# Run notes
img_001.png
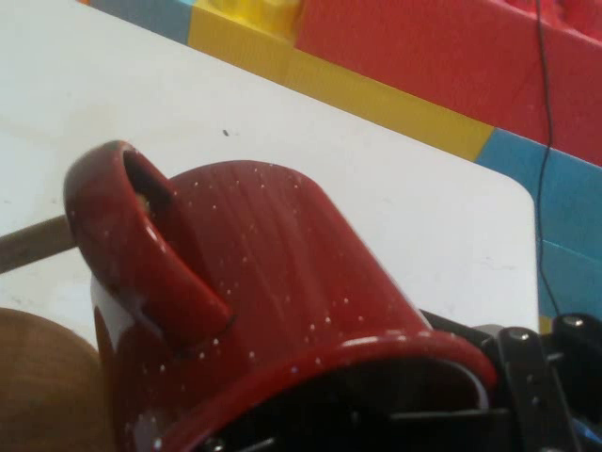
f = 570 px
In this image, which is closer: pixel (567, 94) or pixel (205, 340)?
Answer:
pixel (205, 340)
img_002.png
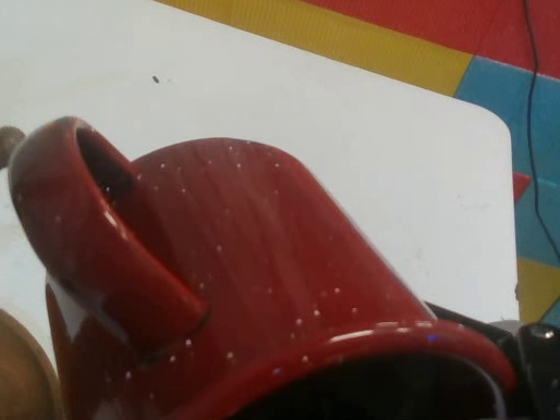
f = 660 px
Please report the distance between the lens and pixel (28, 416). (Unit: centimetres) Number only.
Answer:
27.1
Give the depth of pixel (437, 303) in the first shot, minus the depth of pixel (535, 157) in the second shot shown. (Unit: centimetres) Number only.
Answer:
-46.1
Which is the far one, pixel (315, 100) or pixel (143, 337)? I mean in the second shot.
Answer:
pixel (315, 100)
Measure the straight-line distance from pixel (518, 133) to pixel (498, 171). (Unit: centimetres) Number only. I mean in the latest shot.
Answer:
39.0
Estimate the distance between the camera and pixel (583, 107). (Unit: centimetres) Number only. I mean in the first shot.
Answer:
71.2
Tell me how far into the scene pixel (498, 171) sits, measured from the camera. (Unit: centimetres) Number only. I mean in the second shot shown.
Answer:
47.2
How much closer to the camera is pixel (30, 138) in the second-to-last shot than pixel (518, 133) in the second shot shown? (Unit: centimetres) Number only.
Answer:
43.9
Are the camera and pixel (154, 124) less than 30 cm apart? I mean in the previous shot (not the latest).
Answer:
No.
